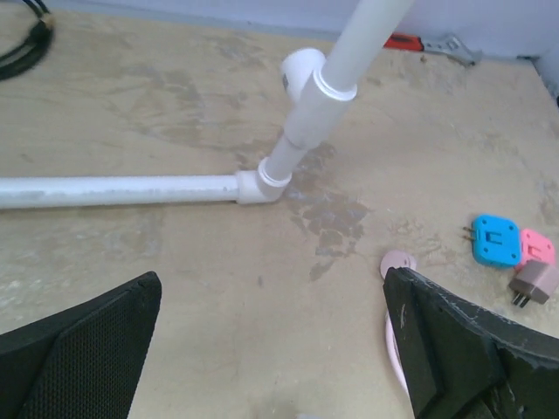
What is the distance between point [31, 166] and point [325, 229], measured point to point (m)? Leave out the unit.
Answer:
0.285
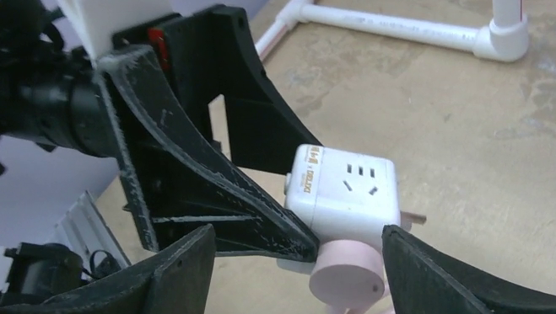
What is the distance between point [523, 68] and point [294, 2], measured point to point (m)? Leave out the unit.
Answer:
0.375
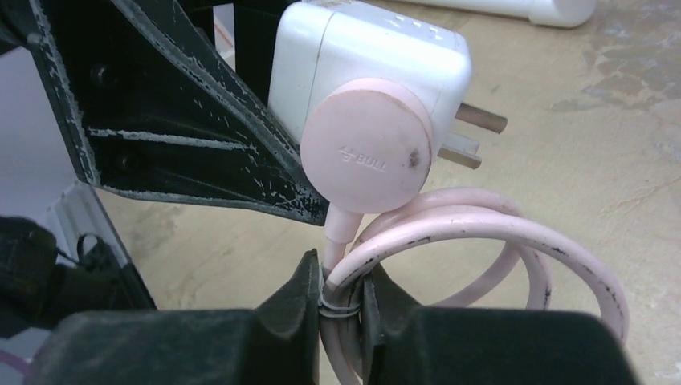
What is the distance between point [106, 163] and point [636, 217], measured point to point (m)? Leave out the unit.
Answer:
0.289
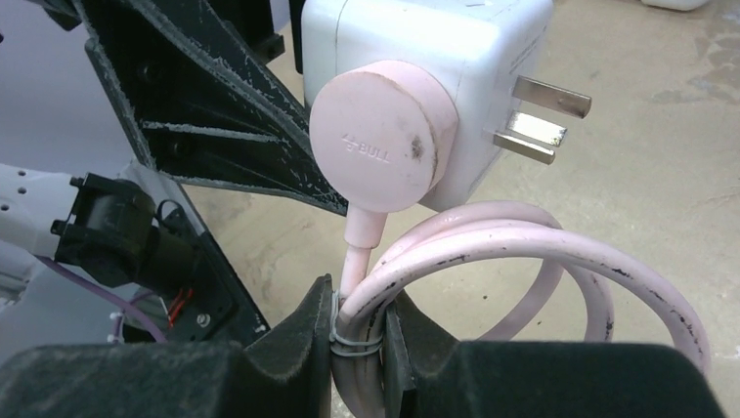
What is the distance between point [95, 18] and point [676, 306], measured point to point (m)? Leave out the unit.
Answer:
0.163
